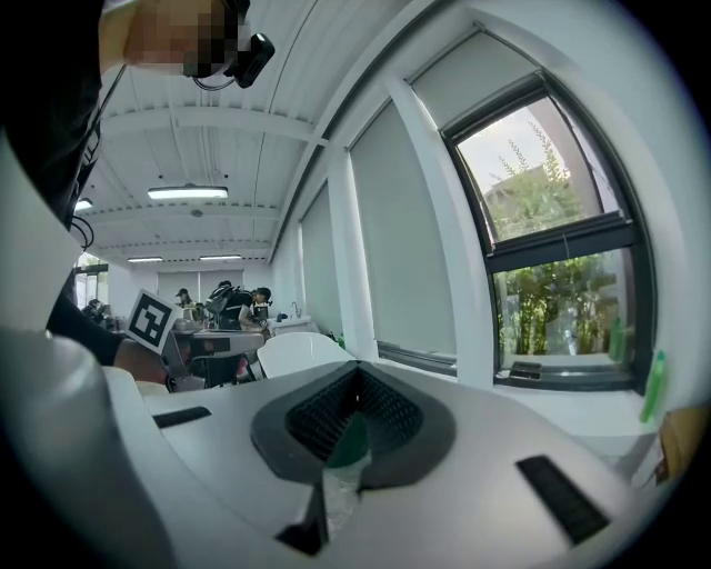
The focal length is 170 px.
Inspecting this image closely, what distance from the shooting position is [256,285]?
4.207 meters

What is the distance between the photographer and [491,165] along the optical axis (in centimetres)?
65.4

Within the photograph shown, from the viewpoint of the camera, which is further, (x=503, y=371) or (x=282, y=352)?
(x=282, y=352)

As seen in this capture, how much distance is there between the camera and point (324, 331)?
82.91 inches

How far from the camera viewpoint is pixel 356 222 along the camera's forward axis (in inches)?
54.50

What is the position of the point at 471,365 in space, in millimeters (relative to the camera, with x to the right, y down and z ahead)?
(421, 314, 524)

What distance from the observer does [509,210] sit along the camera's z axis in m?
0.631

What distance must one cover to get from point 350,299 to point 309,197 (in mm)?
1785

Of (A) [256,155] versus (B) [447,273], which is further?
(A) [256,155]

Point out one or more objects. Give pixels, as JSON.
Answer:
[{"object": "sill bottle", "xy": [651, 386]}]

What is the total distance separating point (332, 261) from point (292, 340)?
931 millimetres

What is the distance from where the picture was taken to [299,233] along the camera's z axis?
286.8 centimetres

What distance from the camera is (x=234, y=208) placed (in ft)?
8.091

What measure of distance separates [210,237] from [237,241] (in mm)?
707

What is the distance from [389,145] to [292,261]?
7.585 feet

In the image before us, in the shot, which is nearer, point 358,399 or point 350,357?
point 358,399

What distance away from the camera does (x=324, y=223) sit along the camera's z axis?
1.993 m

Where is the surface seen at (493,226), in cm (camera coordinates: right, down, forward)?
(66.5, -27.4, 67.9)
